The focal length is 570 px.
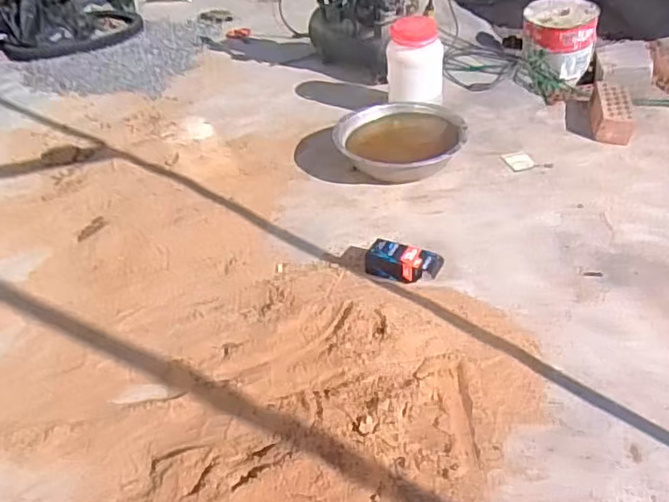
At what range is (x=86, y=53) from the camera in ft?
8.085

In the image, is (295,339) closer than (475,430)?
No

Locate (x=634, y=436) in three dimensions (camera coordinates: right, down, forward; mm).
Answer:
(532, 329, 940)

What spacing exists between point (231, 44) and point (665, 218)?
1.800 meters

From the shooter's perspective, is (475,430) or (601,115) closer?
(475,430)

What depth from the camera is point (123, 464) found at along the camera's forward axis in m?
1.019

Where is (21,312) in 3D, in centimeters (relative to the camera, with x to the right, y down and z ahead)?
(-67.6, 14.0, 135.1)

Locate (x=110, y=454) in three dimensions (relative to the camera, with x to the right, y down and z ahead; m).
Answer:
(-0.390, 0.360, 1.044)

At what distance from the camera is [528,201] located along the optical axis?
1496 mm

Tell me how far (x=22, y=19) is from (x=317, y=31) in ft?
3.980

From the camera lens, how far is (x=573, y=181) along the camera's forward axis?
1574 mm

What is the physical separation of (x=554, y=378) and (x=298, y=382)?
491 millimetres

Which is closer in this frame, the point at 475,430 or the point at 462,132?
the point at 475,430

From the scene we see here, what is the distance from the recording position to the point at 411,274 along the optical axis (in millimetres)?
1265

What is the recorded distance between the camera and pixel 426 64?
1756 millimetres

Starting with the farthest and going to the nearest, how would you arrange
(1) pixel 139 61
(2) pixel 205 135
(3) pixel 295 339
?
1. (1) pixel 139 61
2. (2) pixel 205 135
3. (3) pixel 295 339

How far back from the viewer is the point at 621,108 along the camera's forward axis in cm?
174.5

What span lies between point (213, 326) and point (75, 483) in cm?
37.4

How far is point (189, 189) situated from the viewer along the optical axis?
1638mm

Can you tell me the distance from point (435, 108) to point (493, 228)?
0.530m

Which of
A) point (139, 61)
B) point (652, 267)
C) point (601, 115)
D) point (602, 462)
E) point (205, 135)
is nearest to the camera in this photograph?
point (602, 462)

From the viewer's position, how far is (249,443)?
98.9cm

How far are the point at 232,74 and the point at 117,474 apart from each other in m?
1.614
